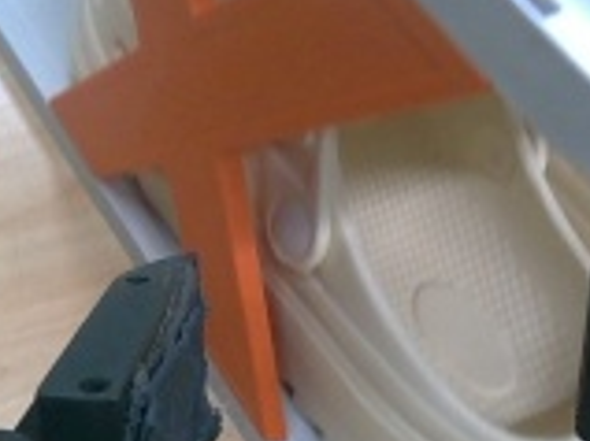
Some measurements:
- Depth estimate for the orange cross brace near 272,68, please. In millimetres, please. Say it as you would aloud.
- one hundred sixty-seven millimetres
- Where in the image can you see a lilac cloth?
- not in view
